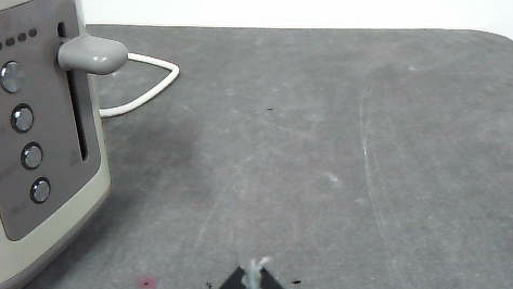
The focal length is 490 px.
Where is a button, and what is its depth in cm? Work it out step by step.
Location: (23, 115)
Edge pixels: (22, 104), (22, 132)
Span in pixels = 132 - 104 = 28 px
Physical span: about 1.3 cm
Distance = focal length * physical span / span in pixels = 490 * 1.3 / 28 = 22.8 cm
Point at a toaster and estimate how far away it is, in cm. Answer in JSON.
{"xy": [8, 177], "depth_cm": 23.5}
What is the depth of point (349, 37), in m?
0.712
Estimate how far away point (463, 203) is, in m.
0.371
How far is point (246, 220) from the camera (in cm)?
34.6
